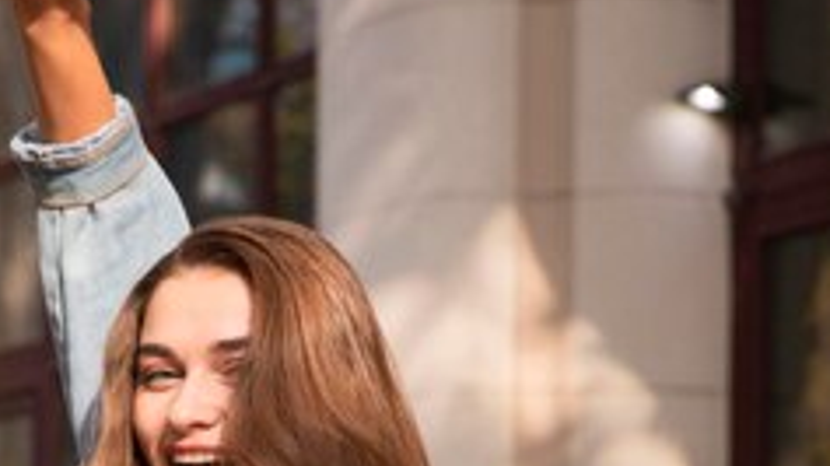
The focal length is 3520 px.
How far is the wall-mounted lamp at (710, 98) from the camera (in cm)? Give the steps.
Endpoints: (676, 101), (746, 101)
Actual span ≈ 13.7 cm
Span in the image = 746 - 676 = 70 px
Depth = focal length · actual span / span in the image = 3520 · 13.7 / 70 = 688.9 cm
